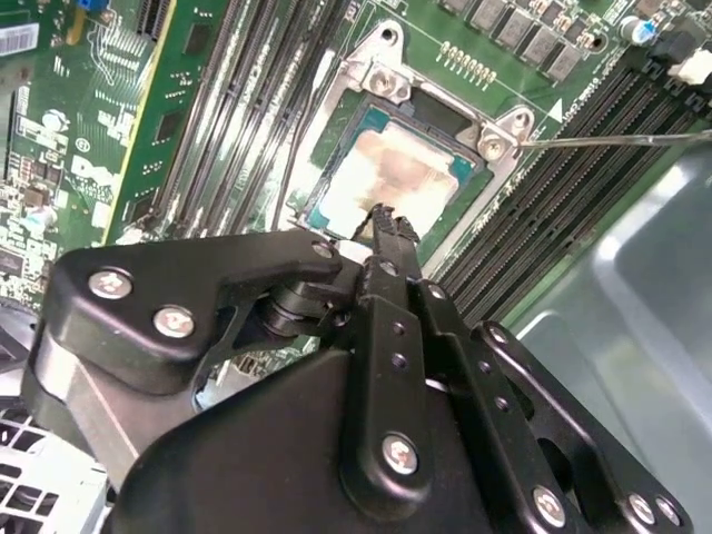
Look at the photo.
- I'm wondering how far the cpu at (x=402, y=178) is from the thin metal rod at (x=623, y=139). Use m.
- 0.081 m
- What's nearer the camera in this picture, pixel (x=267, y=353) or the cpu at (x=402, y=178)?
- The cpu at (x=402, y=178)
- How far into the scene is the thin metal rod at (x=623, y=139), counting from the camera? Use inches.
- 6.2 in
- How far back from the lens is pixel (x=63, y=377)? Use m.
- 0.068 m
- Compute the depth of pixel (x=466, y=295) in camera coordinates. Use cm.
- 20.2 cm
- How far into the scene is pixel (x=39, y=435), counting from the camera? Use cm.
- 23.5 cm
